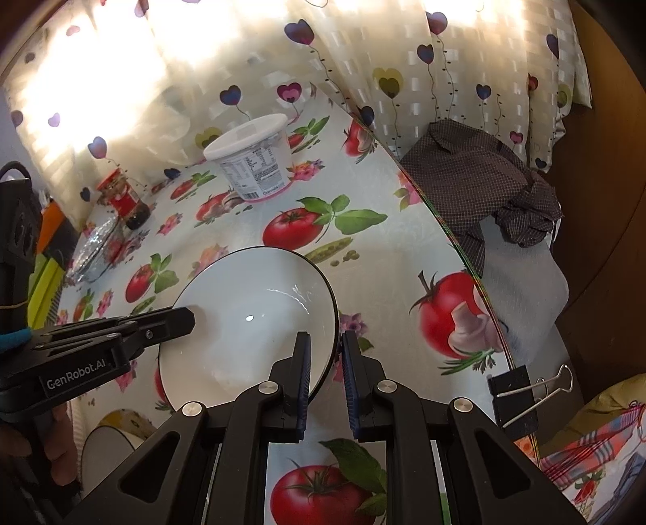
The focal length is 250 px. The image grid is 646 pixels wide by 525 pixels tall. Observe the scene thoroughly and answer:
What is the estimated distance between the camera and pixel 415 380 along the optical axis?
0.14 metres

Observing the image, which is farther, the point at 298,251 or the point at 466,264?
the point at 298,251

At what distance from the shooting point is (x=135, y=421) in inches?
6.55

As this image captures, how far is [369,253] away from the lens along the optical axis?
0.21m

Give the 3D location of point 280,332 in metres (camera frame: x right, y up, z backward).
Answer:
(-0.028, -0.040, -0.165)

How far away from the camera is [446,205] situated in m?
0.42

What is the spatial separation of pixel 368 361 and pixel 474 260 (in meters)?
0.41

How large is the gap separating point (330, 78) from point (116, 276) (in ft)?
1.86

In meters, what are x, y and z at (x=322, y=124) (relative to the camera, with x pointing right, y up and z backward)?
(0.000, 0.262, -0.376)

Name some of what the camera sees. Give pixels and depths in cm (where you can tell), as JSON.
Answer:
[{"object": "binder clip", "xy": [520, 395], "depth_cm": 11.0}, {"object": "dark cloth", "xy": [483, 190], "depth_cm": 38.9}, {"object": "foil-covered dish", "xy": [93, 250]}]

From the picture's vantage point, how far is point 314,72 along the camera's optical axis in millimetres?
392

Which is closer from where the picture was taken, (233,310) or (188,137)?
(233,310)

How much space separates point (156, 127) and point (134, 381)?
520 mm

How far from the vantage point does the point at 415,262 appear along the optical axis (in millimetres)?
194

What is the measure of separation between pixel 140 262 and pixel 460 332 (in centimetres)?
43.2

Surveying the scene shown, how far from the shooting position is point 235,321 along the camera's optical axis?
0.17 m

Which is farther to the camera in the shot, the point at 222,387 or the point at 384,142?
the point at 384,142

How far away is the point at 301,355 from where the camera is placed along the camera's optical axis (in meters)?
0.10
